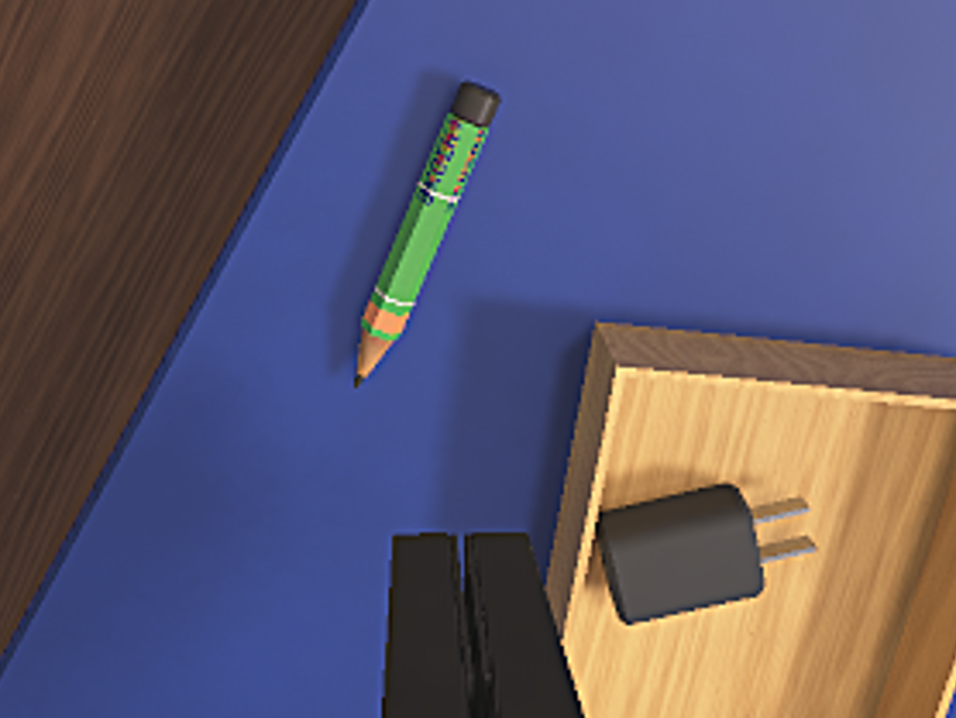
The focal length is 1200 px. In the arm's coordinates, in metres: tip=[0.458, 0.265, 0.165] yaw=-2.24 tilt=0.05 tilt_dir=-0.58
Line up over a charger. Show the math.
Charger: at (689, 551)
Spot straight below the gripper: (416, 227)
Gap right in the image ≈ 0.072 m
Gap up in the image ≈ -0.087 m
Image right, in the arm's axes = (cos(yaw), sin(yaw)) = (cos(-2.24), sin(-2.24)) = (-0.620, -0.784)
Image up, in the arm's axes = (-sin(yaw), cos(yaw)) = (0.784, -0.620)
Move = gap right × image right + gap up × image up = 0.072 × (-0.620, -0.784) + (-0.087) × (0.784, -0.620) = (-0.113, -0.003) m
Target = tip + move = (0.458, 0.265) + (-0.113, -0.003) = (0.345, 0.262) m
Distance to move = √((-0.113)² + (-0.003)²) = 0.113 m
Lined up before moving (within 0.02 m)? 0.113 ≥ 0.02, so no
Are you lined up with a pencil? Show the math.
Pencil: at (424, 221)
Spot straight below the gripper: (416, 227)
Gap right in the image ≈ 0.002 m
Gap up in the image ≈ 0.001 m
Image right, in the arm's axes = (cos(yaw), sin(yaw)) = (cos(-2.24), sin(-2.24)) = (-0.620, -0.784)
Image up, in the arm's axes = (-sin(yaw), cos(yaw)) = (0.784, -0.620)
Move = gap right × image right + gap up × image up = 0.002 × (-0.620, -0.784) + 0.001 × (0.784, -0.620) = (0.000, -0.002) m
Target = tip + move = (0.458, 0.265) + (0.000, -0.002) = (0.458, 0.263) m
Distance to move = √(0.000² + (-0.002)²) = 0.002 m
Lined up (within 0.02 m)? 0.002 < 0.02, so yes
